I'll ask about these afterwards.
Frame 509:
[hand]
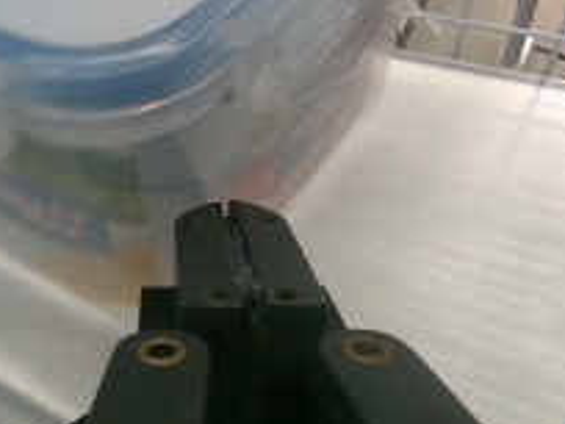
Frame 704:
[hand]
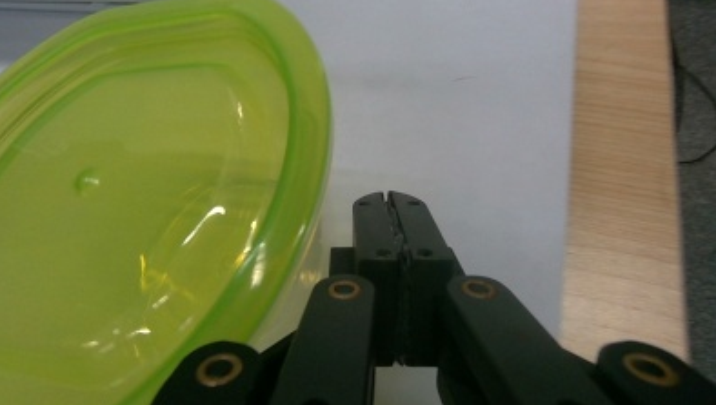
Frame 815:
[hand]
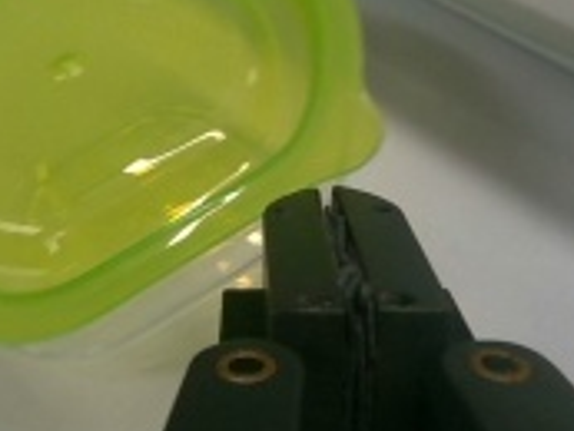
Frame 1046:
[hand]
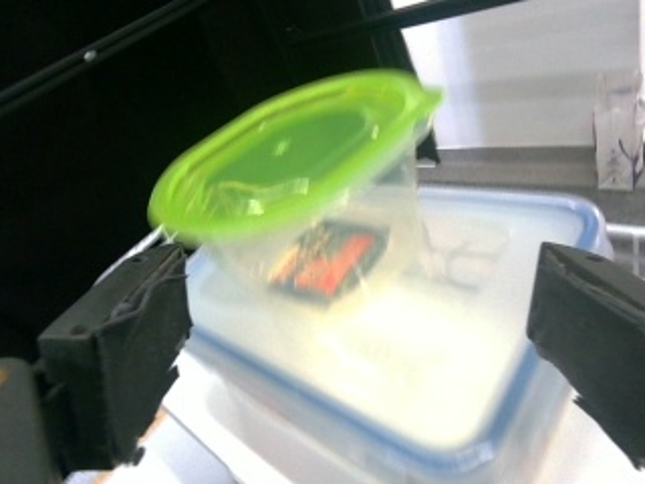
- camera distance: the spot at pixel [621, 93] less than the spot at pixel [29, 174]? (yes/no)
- No
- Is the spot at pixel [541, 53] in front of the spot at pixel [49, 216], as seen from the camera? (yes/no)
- No
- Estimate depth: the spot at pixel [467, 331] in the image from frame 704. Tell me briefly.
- 61 mm or so.
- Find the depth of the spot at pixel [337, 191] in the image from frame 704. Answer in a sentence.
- The spot at pixel [337, 191] in the image from frame 704 sits about 151 mm away.
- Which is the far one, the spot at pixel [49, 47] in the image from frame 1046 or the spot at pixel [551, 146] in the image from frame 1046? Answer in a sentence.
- The farther one is the spot at pixel [551, 146] in the image from frame 1046.
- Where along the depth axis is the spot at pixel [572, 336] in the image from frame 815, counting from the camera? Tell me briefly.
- Maybe 155 mm.
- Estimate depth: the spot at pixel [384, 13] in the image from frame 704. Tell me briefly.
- Approximately 175 mm.
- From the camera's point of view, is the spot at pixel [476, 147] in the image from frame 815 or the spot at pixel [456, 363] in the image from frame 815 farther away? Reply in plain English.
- Farther: the spot at pixel [476, 147] in the image from frame 815
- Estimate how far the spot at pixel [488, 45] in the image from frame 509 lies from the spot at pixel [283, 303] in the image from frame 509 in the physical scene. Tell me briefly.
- ~1815 mm
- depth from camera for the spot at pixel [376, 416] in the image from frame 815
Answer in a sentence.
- I'd say 78 mm.
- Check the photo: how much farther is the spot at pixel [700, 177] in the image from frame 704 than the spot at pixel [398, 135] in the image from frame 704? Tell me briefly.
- Something like 738 mm.
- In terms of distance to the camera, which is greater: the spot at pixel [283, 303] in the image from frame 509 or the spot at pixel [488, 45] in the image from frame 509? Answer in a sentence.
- I'd go with the spot at pixel [488, 45] in the image from frame 509.
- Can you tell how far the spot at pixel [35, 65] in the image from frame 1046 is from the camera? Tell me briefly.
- Somewhere near 1014 mm.
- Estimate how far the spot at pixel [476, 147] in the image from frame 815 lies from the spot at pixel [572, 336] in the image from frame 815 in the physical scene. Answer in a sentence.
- My estimate is 52 mm.
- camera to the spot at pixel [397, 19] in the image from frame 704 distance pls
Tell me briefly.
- Looks like 173 mm.
